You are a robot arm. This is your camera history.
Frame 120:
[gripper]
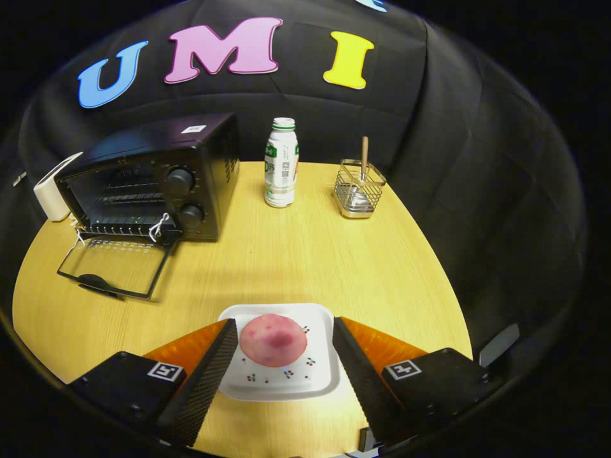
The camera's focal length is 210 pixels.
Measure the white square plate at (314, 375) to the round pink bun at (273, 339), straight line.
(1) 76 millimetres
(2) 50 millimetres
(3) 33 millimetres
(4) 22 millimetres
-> (1) 76 millimetres
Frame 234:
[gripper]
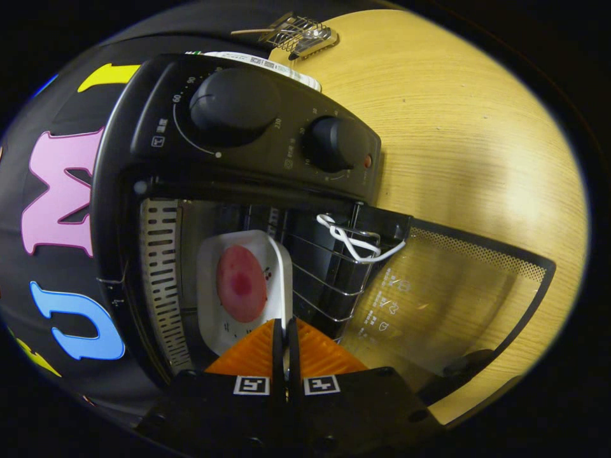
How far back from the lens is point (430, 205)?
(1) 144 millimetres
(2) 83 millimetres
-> (1) 144 millimetres
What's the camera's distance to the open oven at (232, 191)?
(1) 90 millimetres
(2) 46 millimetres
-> (1) 90 millimetres
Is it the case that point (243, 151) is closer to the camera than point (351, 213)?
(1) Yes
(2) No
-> (1) Yes
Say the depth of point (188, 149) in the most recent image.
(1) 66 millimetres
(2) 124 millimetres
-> (1) 66 millimetres
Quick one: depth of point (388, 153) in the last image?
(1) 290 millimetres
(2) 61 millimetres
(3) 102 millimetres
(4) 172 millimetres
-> (4) 172 millimetres
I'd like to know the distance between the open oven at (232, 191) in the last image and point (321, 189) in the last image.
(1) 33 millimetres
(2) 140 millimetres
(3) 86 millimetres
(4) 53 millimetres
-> (4) 53 millimetres
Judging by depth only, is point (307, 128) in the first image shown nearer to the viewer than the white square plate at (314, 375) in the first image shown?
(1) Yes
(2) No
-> (2) No
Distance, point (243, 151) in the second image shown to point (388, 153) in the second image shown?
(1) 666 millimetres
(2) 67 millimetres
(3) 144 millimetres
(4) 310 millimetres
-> (3) 144 millimetres
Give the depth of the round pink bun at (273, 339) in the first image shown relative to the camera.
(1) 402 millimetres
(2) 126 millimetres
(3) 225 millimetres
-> (3) 225 millimetres
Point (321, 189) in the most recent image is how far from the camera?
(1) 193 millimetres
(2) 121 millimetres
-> (2) 121 millimetres
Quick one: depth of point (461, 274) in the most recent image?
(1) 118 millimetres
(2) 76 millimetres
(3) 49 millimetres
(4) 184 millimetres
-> (1) 118 millimetres
